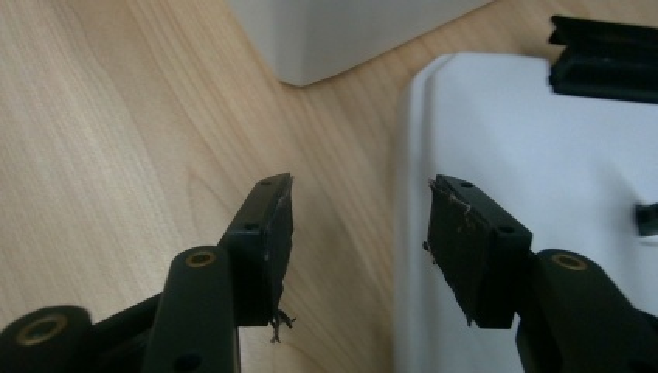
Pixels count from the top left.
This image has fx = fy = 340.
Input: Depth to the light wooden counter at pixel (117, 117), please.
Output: 14.3 centimetres
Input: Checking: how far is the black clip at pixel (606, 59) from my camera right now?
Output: 13.1 centimetres
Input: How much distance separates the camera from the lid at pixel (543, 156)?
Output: 13.1 centimetres
